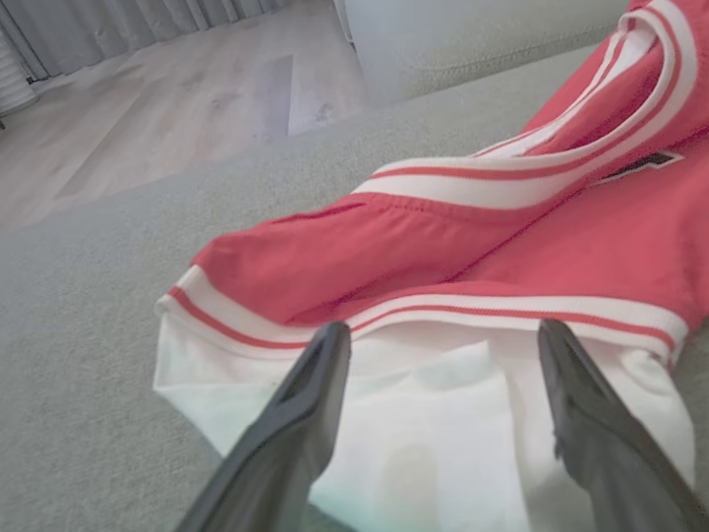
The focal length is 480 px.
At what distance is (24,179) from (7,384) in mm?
1882

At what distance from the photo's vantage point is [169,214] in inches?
11.89

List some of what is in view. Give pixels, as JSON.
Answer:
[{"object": "white sleeve", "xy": [442, 453]}]

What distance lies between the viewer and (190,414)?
0.13m

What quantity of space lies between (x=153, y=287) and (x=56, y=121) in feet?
8.27

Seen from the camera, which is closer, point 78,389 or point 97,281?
point 78,389

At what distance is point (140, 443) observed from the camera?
0.524 ft

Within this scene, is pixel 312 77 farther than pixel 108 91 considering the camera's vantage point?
No

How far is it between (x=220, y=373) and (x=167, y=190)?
23.0cm

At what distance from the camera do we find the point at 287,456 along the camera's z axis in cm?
7.7

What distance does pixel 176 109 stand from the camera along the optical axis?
1960 millimetres

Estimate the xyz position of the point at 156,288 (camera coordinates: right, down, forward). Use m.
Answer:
(-0.087, 0.011, 0.232)

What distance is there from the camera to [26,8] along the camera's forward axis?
3.20m

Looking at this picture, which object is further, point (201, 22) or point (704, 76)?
point (201, 22)

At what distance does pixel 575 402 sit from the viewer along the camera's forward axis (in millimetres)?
76

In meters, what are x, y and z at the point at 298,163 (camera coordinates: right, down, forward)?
(-0.032, -0.061, 0.305)

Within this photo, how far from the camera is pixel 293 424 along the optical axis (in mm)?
82

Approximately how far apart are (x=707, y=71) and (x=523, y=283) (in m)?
0.11
